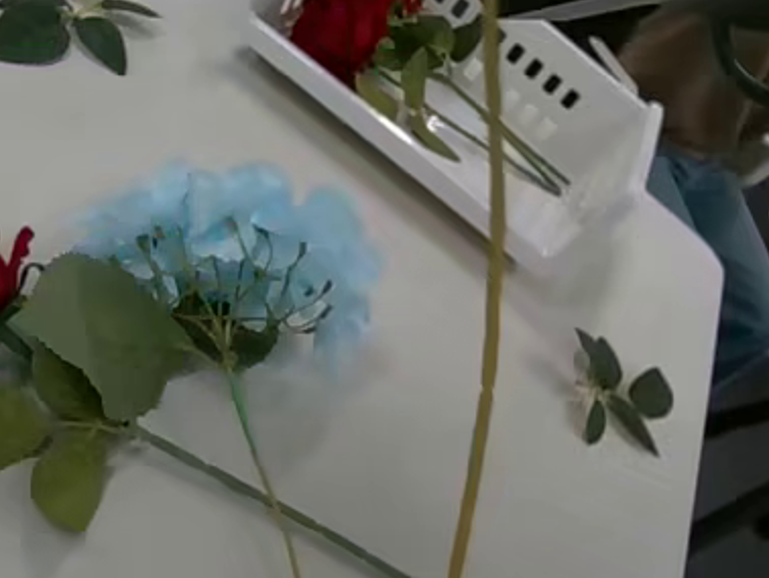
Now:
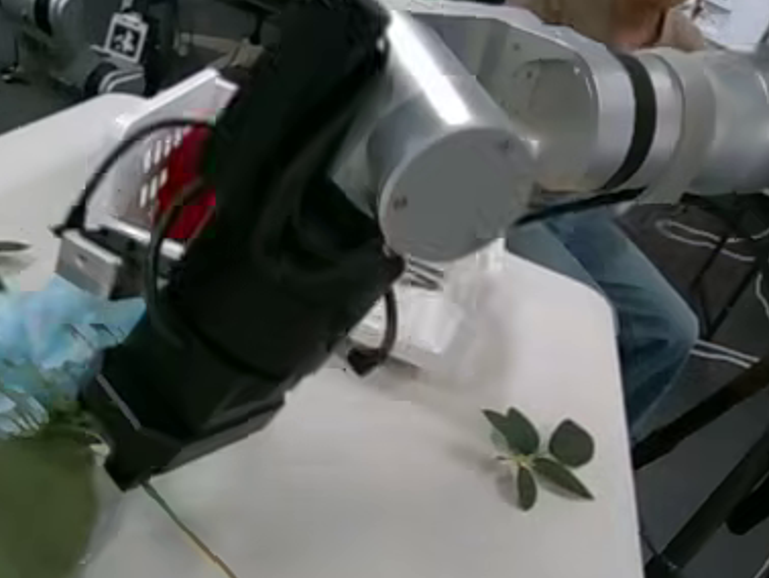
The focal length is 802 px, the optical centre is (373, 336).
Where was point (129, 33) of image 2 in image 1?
out of view
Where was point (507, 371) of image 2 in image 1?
[606, 300]
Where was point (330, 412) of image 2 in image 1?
[420, 282]
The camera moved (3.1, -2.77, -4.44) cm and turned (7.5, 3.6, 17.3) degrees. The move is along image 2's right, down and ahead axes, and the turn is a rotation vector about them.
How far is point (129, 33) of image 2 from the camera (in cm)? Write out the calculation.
Match in image 1: out of view, so can't triangulate
Depth by eye ≈ 191.4 cm
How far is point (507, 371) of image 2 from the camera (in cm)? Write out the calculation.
Match in image 1: (606, 300)
Lens distortion: small
Corrected for the turn = (606, 300) rotated by (-7.5, -3.6, -17.3) degrees = (547, 344)
Shift in x = 547 - 507 = 40 px
Pixels from centre = 547 - 373 = 174 px
Depth = (focal length × move right - pixels from centre × move ahead) / shift = (802 × 3.1 - 174 × (-4.44)) / 40 = (2486.2 - (-772.56)) / 40 = 3258.76 / 40 = 81.5 cm
